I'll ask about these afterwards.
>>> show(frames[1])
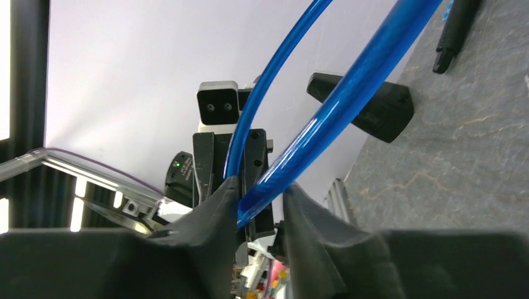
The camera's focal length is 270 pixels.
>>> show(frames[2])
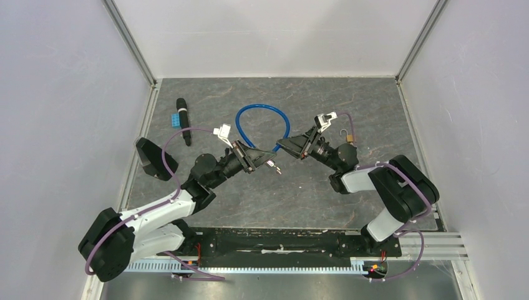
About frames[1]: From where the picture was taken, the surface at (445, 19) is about 476 mm away.
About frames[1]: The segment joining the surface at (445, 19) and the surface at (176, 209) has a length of 593 mm.
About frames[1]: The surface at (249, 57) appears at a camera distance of 716 mm.
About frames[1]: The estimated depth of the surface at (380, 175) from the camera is 533 mm.
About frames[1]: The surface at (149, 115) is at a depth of 811 mm.
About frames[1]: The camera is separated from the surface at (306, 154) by 105 mm.
